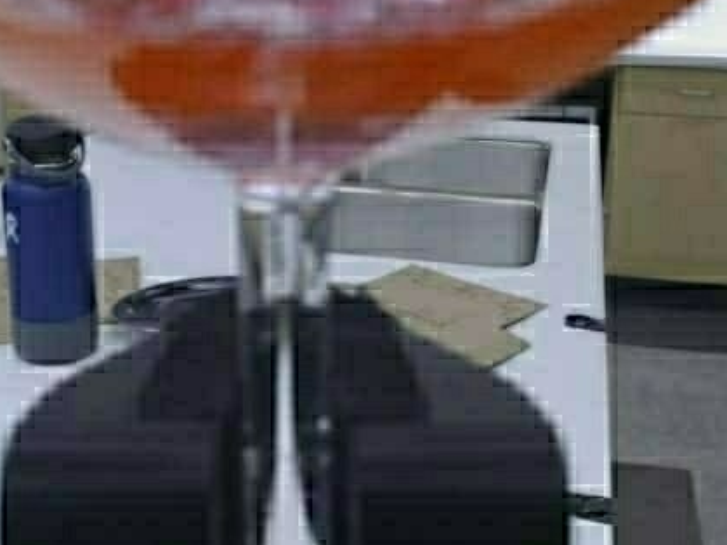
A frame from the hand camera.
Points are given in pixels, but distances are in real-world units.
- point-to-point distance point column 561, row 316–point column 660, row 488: 1.43m
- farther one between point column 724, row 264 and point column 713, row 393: point column 724, row 264
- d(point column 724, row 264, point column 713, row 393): 0.58m
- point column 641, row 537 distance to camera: 2.37m
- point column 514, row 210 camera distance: 1.66m
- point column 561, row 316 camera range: 1.26m
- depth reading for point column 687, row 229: 3.42m
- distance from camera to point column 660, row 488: 2.55m
